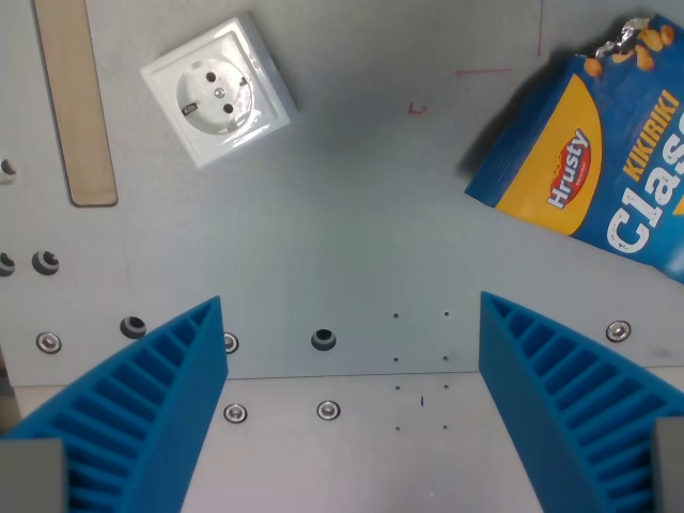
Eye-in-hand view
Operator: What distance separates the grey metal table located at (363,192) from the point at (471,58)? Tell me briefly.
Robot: 122 mm or so.
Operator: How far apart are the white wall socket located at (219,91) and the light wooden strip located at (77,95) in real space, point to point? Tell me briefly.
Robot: Roughly 119 mm in a straight line.
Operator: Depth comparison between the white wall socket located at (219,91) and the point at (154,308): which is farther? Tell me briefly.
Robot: The farther one is the point at (154,308).
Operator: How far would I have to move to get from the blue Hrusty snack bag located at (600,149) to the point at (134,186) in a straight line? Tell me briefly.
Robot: 332 mm or so.
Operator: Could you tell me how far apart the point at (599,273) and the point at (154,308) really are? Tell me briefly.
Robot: I'd say 363 mm.
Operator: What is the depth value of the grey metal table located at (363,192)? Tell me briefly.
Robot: I'd estimate 492 mm.
